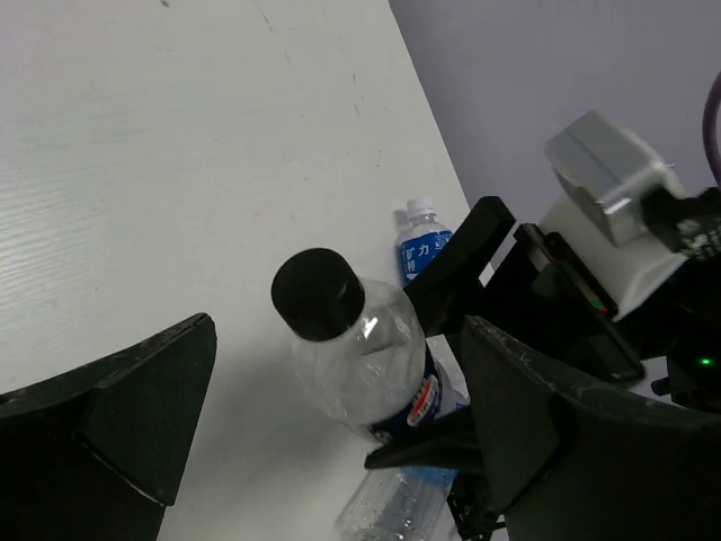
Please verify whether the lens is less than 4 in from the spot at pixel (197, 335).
no
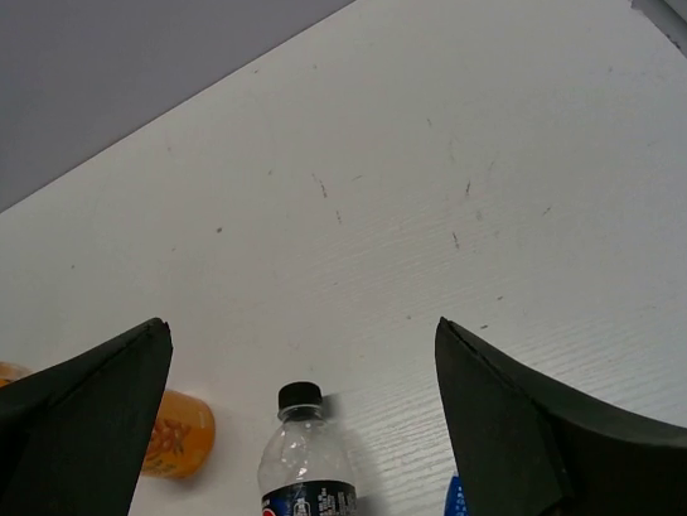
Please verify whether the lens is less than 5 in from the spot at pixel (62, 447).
yes
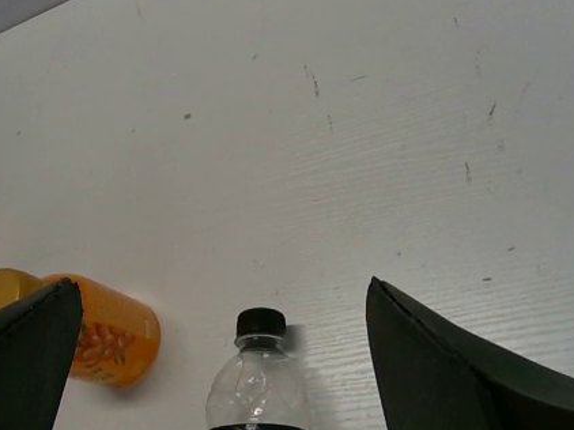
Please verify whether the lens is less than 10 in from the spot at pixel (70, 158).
no
